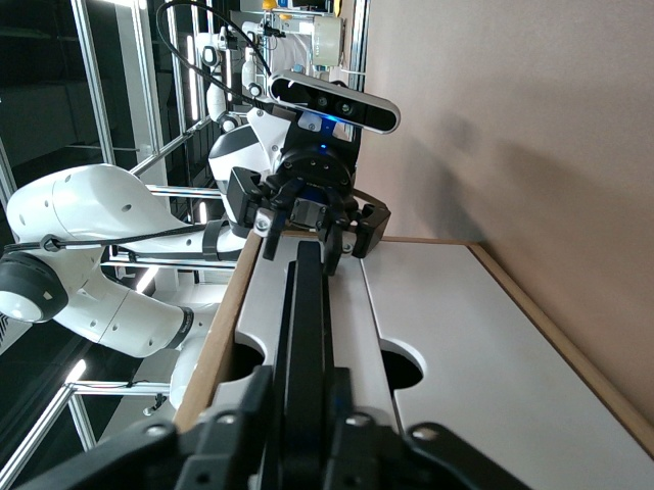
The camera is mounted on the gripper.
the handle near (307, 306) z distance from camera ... 19.3 cm
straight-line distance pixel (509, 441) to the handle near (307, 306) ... 10.3 cm
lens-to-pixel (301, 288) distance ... 20.8 cm
